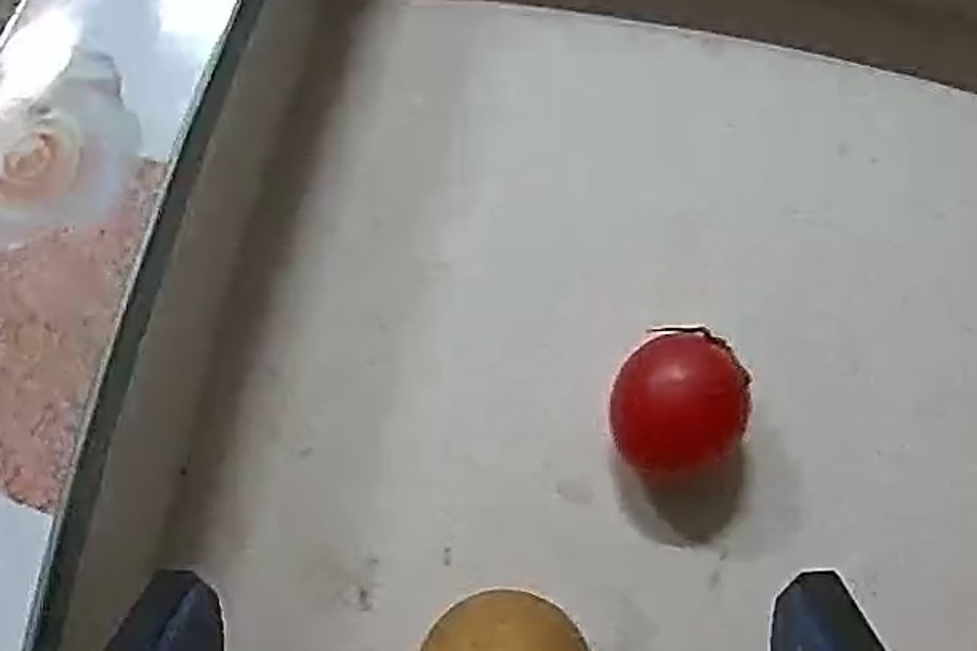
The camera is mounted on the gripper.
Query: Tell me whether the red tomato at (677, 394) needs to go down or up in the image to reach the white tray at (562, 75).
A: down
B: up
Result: B
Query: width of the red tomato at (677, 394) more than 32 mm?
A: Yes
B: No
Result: B
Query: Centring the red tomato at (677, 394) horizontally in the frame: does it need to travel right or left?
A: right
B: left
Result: B
